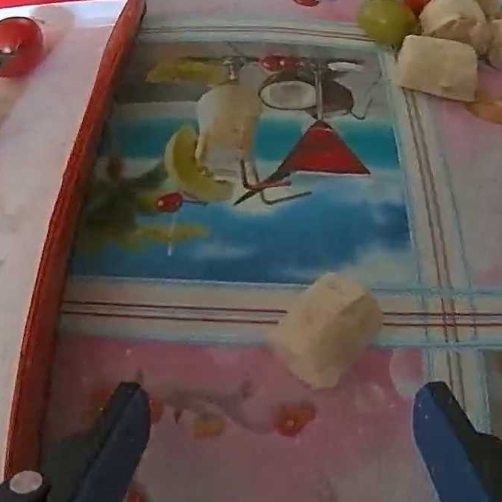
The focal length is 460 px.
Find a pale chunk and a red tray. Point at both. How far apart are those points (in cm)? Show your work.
Pale chunk: pixel (328, 330), depth ≈ 12.5 cm
Red tray: pixel (84, 172), depth ≈ 14.3 cm
Difference in the image plane ≈ 9.3 cm
Depth difference = 14.3 − 12.5 = 1.8 cm
Straight-line distance = √(difference in the image plane² + depth difference²) = √(9.3² + 1.8²) = 9.5 cm
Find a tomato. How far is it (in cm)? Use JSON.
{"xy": [13, 46], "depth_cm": 16.3}
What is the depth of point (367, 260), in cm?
15.7
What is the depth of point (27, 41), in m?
0.167
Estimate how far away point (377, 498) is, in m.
0.122
